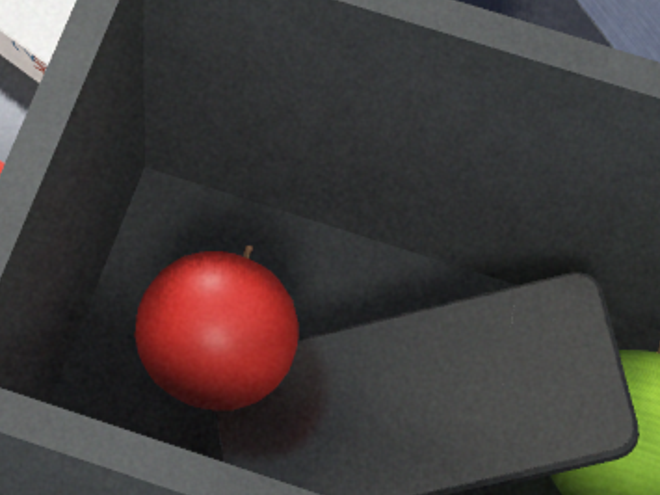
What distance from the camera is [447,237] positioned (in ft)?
2.79

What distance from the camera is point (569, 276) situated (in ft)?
2.59

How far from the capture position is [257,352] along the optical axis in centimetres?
74.8

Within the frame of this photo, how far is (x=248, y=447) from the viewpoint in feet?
2.57

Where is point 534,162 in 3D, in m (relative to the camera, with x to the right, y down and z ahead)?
(0.075, -0.031, 0.779)

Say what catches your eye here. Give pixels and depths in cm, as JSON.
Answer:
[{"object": "phone", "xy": [445, 401], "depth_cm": 77.7}]

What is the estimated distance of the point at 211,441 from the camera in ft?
2.72

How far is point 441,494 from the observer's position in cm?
76.4

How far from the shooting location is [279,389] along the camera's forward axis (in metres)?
0.79

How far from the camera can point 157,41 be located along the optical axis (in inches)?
30.94
